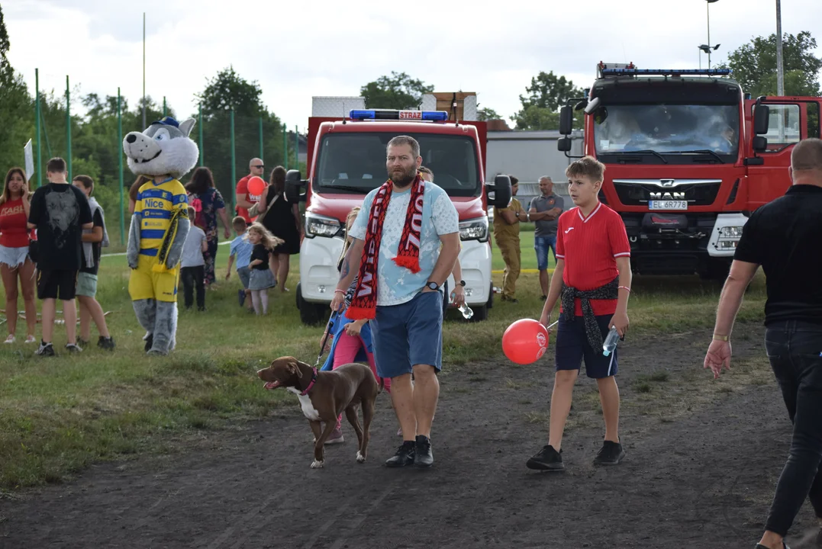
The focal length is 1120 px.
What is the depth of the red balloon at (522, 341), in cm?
693.4
